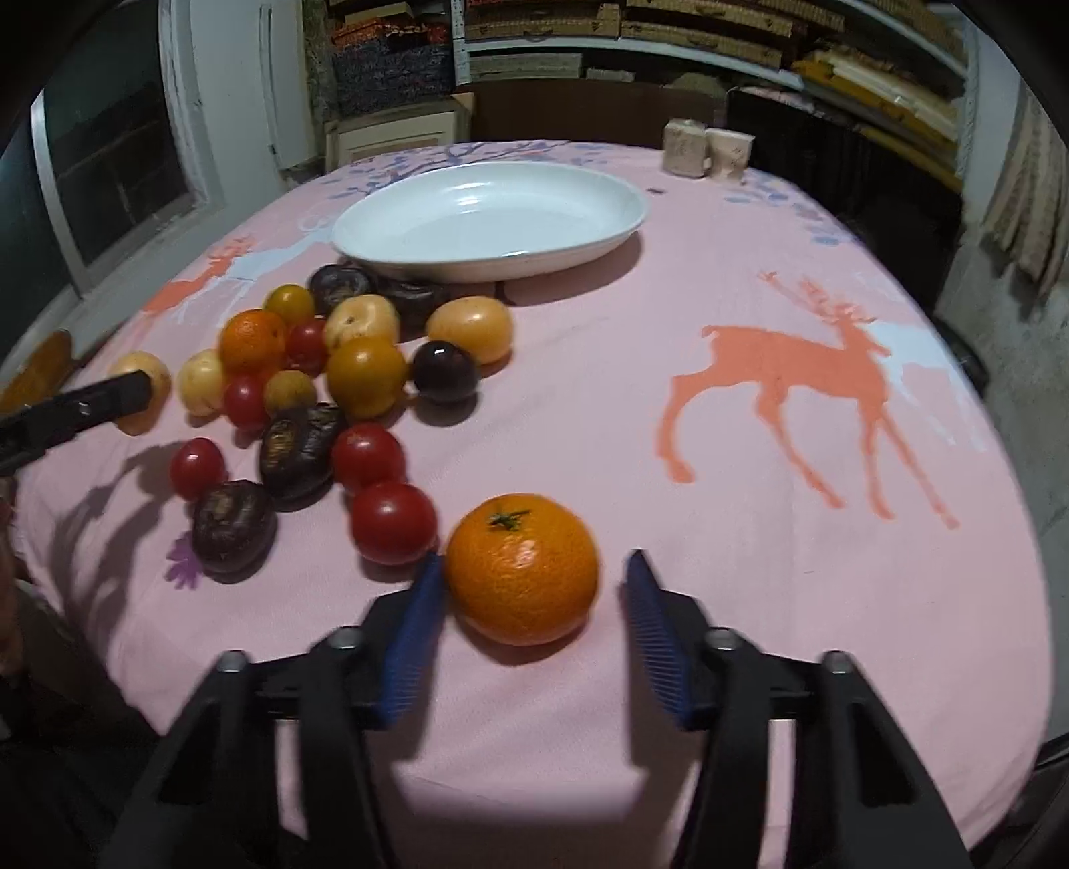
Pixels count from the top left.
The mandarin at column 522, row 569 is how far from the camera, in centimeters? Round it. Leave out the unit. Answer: 10
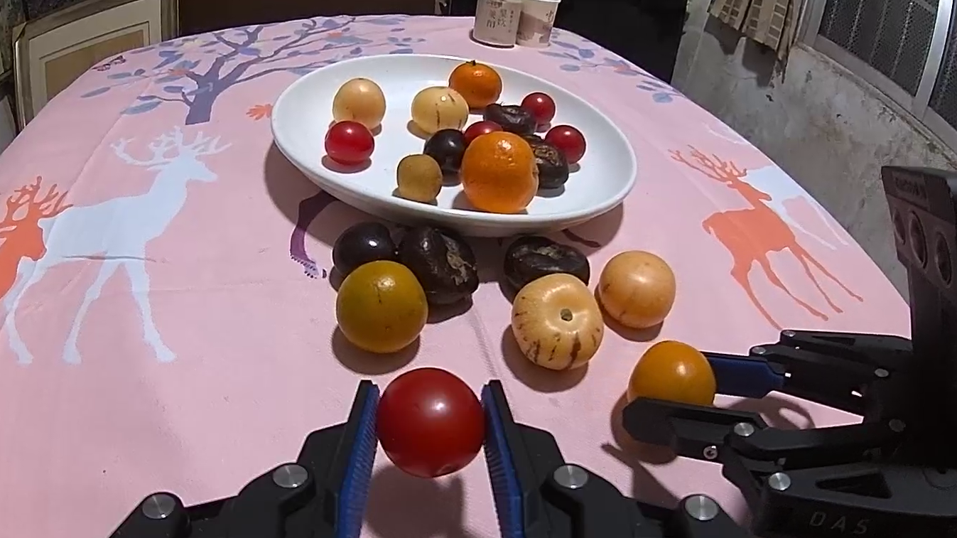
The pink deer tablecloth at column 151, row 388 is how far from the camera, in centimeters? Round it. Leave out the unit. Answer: 15
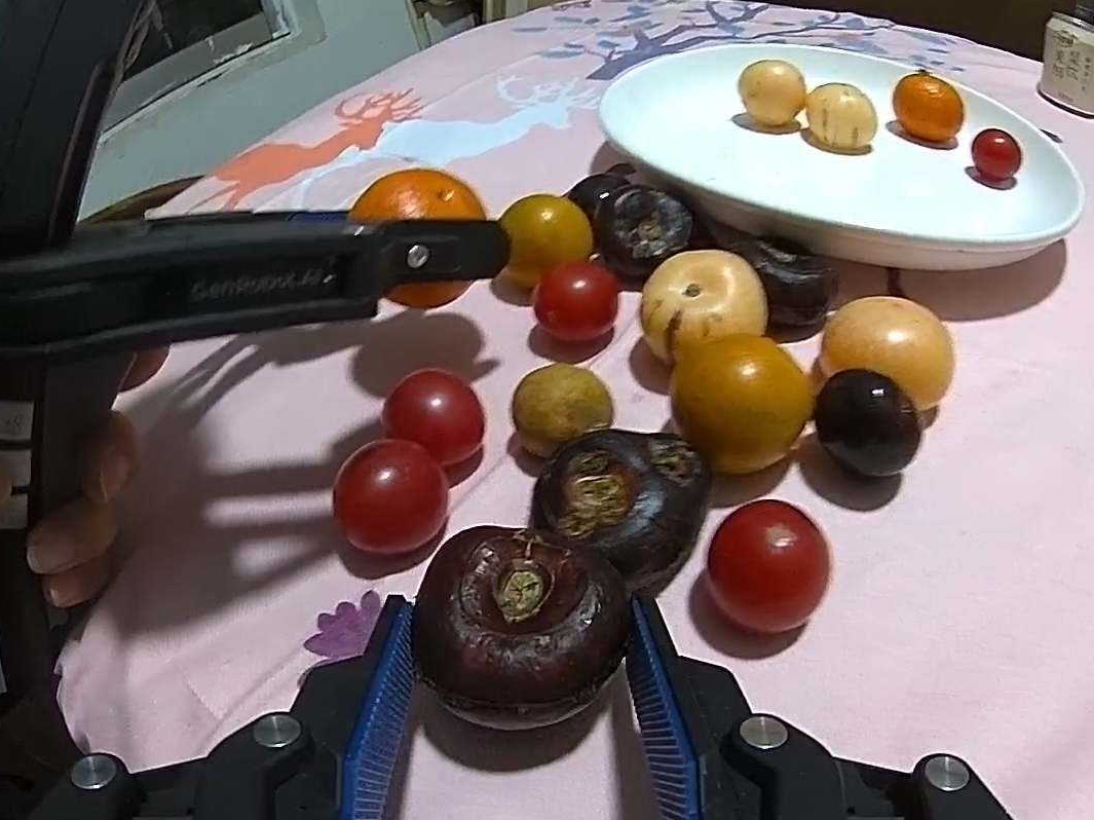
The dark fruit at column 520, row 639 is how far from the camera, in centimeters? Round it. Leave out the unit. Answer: 11
